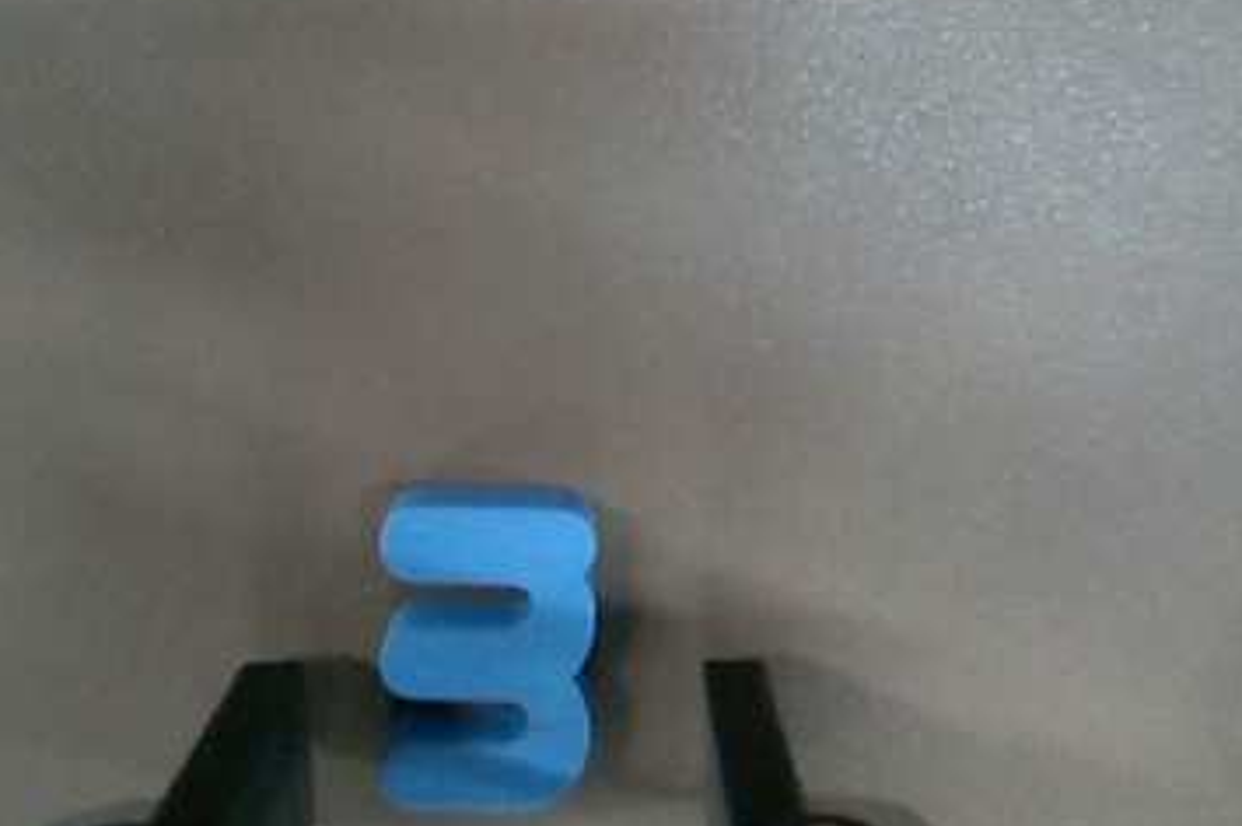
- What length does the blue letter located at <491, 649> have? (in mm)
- 38 mm
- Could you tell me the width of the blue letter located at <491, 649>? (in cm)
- 2.4 cm
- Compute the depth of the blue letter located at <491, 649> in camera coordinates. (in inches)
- 6.0 in
